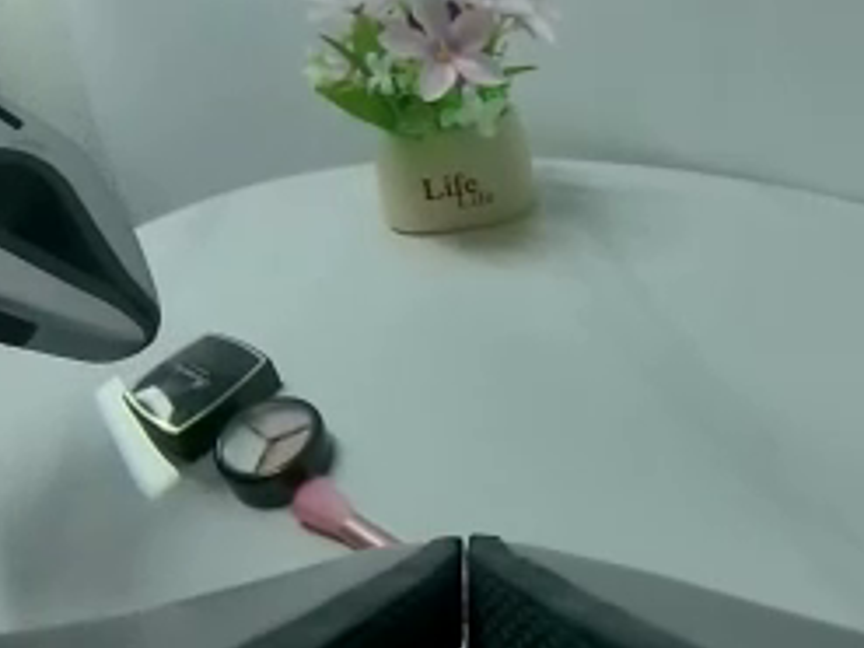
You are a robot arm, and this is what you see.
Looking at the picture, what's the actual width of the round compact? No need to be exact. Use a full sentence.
The round compact measures 5 cm across.
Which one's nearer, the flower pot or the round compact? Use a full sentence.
The flower pot and the round compact differ in depth, and the closer of them is the round compact.
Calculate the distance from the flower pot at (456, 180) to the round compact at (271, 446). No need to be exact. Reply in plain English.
Straight-line distance, the flower pot at (456, 180) to the round compact at (271, 446): 23 cm.
